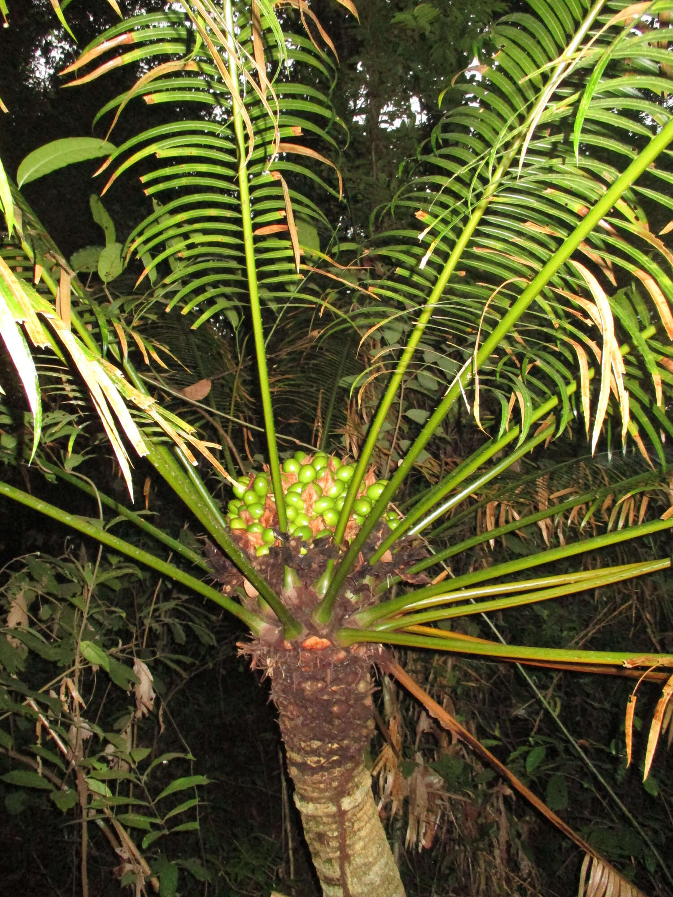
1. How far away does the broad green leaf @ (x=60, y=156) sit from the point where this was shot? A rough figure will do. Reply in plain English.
Roughly 1.5 m from the viewpoint.
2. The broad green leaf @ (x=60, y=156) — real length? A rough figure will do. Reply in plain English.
It's about 0.2 m long.
